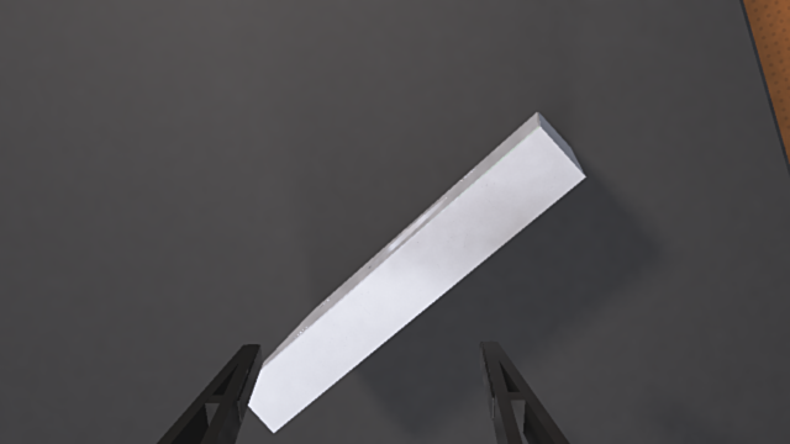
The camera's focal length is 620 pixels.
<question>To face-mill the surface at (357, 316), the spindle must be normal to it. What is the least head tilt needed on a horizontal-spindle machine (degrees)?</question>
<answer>90</answer>
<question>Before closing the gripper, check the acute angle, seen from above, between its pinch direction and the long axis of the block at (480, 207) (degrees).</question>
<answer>42</answer>
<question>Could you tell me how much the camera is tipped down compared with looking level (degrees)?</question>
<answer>72</answer>
